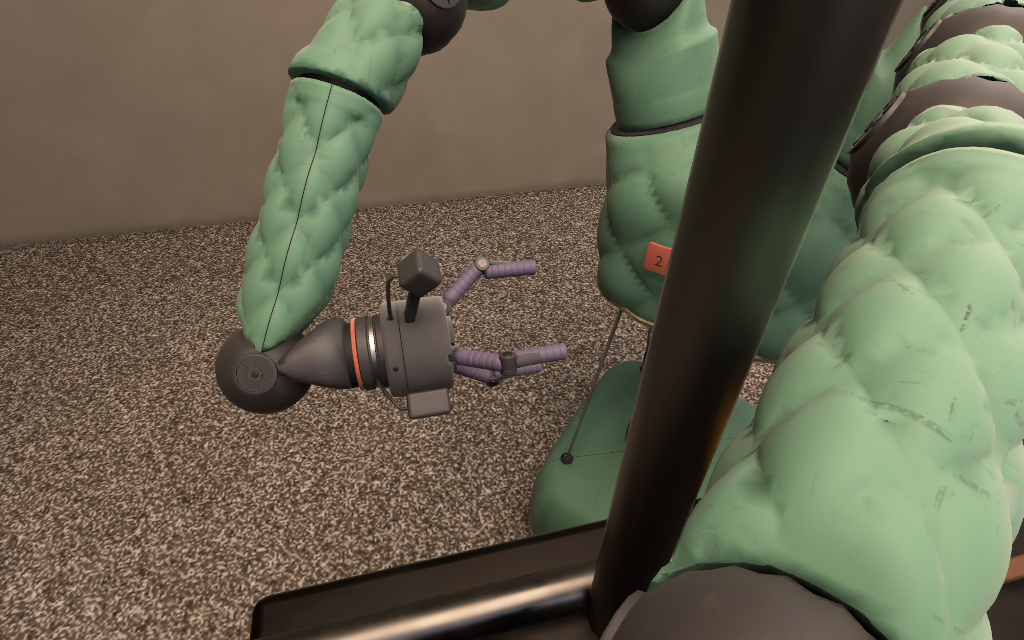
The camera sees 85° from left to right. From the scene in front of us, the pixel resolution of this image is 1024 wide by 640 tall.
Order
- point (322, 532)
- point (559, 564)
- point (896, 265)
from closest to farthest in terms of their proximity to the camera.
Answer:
point (896, 265)
point (559, 564)
point (322, 532)

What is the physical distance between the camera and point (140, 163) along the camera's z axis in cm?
204.5

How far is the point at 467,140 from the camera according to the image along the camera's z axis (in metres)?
2.285

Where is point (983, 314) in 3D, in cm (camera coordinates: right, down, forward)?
(14.3, -0.2, 17.0)

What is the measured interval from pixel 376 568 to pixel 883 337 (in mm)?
1230

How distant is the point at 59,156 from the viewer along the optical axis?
1967mm

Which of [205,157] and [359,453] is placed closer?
[359,453]

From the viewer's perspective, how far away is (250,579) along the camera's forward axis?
3.871 ft

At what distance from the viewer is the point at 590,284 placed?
198.5 cm

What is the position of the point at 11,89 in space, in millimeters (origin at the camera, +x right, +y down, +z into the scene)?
(-1622, -747, 1810)

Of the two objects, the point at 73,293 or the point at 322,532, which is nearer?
the point at 322,532

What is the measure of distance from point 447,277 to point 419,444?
0.731 m

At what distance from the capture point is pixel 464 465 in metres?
1.403

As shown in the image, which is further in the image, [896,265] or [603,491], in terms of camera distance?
[603,491]

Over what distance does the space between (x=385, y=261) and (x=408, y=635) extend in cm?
181.1

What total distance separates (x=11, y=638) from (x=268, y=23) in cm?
179.3

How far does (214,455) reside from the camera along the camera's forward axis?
1.415 m

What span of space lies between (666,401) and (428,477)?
1234 millimetres

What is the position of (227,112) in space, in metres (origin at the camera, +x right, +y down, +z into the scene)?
(-1.022, -0.745, 2.005)

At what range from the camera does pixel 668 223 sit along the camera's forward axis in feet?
2.370

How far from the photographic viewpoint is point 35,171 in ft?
6.493

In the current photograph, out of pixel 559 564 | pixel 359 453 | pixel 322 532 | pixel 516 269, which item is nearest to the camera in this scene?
pixel 559 564

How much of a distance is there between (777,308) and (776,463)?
620 mm
